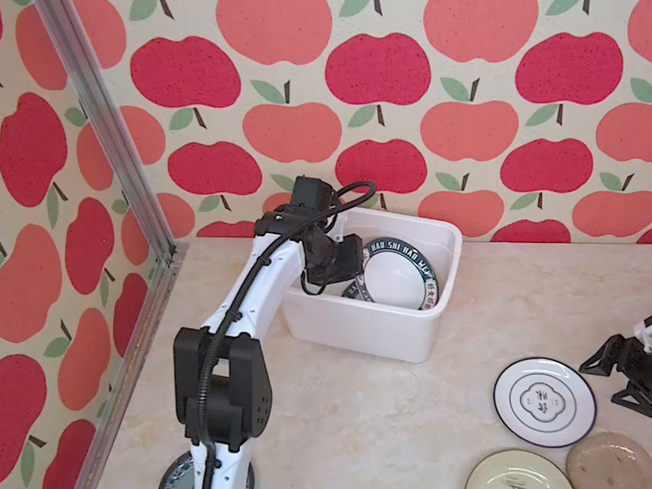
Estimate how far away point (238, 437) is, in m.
0.611
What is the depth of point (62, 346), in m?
0.904
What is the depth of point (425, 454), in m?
0.932
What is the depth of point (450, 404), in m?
0.983
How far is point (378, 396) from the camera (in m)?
1.009
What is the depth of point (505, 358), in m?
1.051
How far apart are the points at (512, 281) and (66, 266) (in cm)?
83.1
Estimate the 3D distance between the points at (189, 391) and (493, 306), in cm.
68.2
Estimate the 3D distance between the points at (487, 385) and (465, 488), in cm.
21.3
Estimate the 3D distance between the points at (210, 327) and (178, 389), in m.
0.075
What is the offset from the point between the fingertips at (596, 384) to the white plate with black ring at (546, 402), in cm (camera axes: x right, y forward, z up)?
-5.5, 9.5, -4.7
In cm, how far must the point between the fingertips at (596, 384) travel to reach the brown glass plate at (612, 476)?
15.8
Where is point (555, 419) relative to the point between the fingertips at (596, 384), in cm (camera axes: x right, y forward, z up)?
-4.5, 7.2, -7.3
